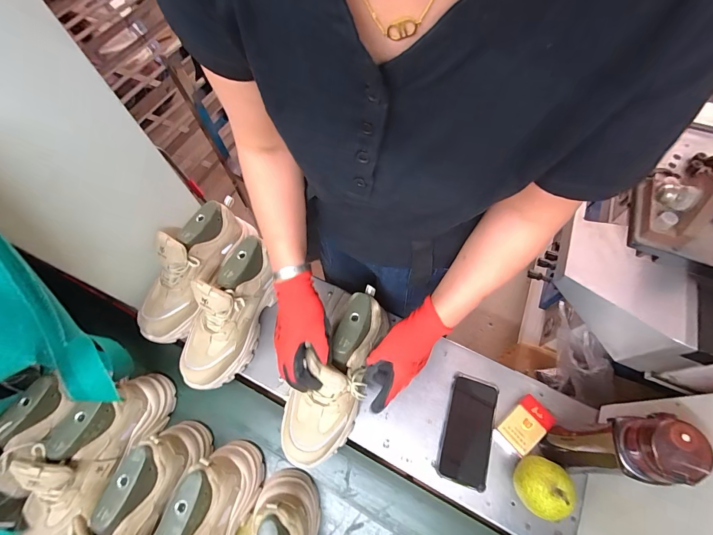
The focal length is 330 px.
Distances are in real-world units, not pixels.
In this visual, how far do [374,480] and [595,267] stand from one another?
1.689 feet

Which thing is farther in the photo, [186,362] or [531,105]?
[186,362]

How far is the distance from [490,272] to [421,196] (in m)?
0.15

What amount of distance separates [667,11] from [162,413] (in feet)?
2.62

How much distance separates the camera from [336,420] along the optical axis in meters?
0.52

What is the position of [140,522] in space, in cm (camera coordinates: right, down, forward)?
(-31.6, 37.3, 48.7)

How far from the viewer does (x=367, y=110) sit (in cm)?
23.5

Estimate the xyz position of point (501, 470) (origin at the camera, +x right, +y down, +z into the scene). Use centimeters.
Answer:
(24.2, 33.8, 55.3)

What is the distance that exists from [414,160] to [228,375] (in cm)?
52.2

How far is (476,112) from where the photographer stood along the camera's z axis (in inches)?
8.88

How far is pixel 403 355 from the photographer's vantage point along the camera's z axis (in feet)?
1.54

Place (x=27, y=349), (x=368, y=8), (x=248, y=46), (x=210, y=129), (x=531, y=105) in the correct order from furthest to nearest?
(x=210, y=129), (x=27, y=349), (x=248, y=46), (x=531, y=105), (x=368, y=8)

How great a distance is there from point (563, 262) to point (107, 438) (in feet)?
2.67

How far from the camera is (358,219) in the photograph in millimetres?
389

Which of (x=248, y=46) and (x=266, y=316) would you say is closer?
(x=248, y=46)

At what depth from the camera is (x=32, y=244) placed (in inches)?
18.56

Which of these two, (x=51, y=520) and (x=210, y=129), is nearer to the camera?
(x=51, y=520)

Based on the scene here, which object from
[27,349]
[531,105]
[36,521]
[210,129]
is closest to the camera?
[531,105]

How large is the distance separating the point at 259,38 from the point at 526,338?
127.3cm

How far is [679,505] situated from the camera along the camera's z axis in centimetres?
39.8

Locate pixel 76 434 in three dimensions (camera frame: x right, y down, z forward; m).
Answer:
(-0.432, 0.256, 0.512)

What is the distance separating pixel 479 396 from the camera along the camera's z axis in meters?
0.59

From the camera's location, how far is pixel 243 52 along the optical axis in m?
0.25
